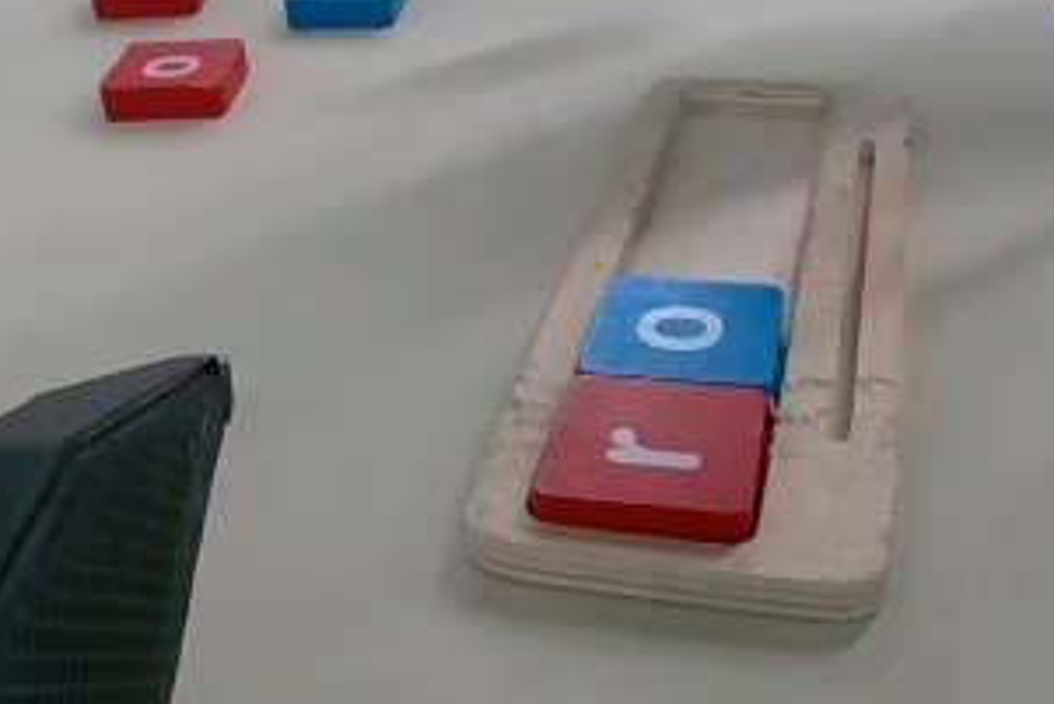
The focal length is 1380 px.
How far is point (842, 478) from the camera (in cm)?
19.2
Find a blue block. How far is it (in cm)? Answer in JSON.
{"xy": [660, 327], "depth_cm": 22.0}
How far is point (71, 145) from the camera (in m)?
0.315
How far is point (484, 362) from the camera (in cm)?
23.4
